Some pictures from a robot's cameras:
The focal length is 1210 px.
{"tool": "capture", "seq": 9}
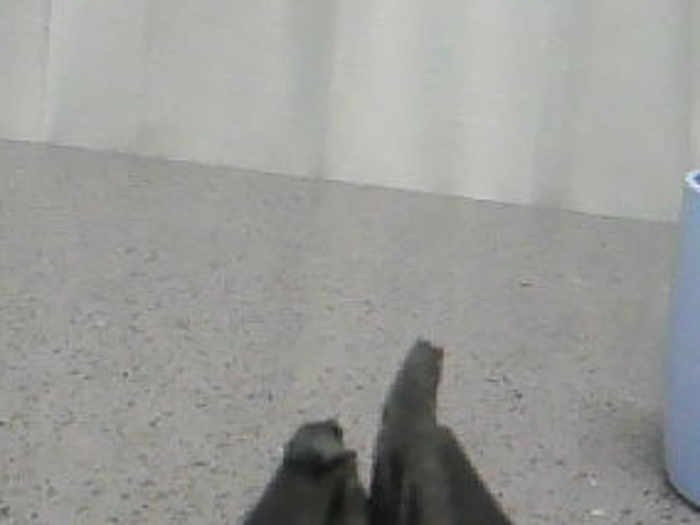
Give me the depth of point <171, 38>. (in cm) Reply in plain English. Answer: Looks like 77.1 cm.
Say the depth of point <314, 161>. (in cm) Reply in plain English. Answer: I'd say 80.2 cm.
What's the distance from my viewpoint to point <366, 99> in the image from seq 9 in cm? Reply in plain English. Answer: 78.8 cm from the camera.
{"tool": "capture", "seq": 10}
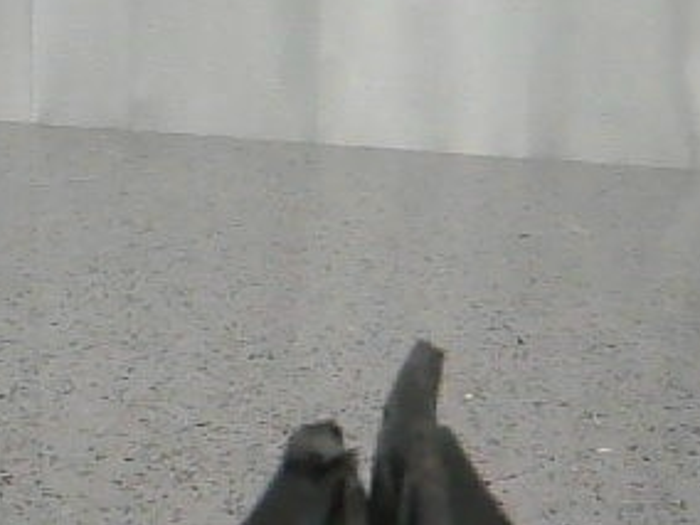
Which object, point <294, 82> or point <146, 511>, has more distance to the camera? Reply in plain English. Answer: Point <294, 82> lies farther out.
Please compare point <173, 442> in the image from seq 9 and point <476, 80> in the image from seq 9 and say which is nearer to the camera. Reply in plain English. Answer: That would be point <173, 442> in the image from seq 9.
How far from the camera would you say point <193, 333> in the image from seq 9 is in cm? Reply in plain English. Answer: Depth: 50.4 cm.
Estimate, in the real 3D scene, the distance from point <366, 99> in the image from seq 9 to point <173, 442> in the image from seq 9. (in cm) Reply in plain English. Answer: My estimate is 42.4 cm.
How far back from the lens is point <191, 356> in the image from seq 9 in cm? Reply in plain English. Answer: Somewhere near 48.0 cm.
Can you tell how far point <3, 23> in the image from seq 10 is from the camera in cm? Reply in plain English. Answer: I'd estimate 77.6 cm.
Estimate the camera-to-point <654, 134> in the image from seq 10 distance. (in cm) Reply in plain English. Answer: Its depth is about 79.4 cm.
